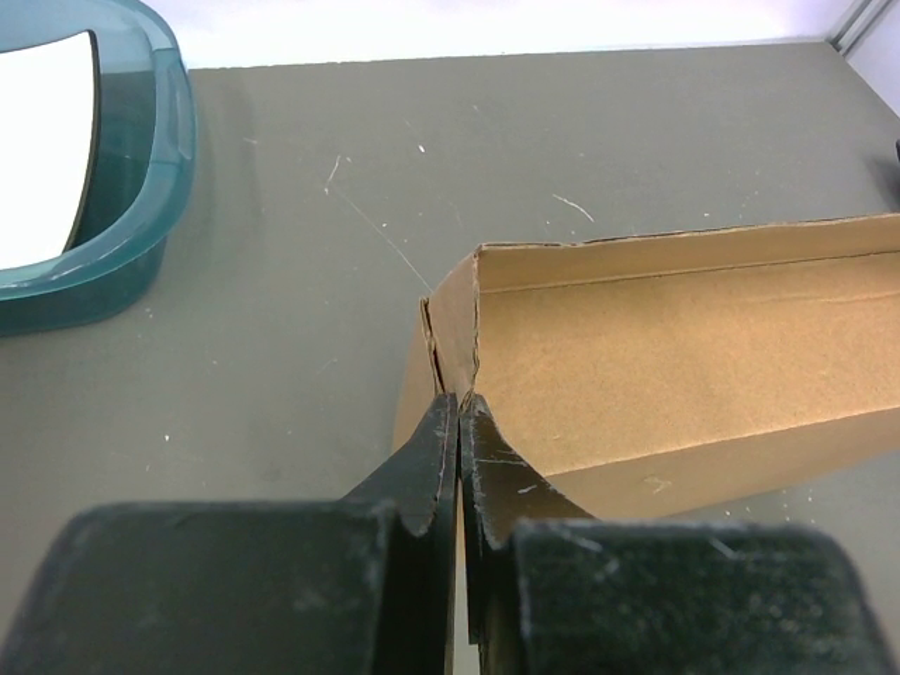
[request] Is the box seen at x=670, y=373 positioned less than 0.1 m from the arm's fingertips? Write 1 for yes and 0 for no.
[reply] 1
